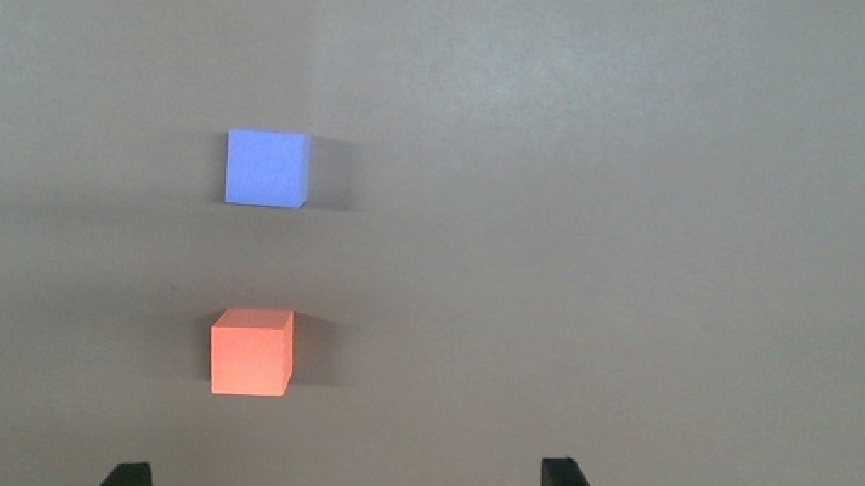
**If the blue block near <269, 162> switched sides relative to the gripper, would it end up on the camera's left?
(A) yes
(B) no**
B

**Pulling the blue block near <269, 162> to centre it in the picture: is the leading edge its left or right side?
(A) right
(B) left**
A

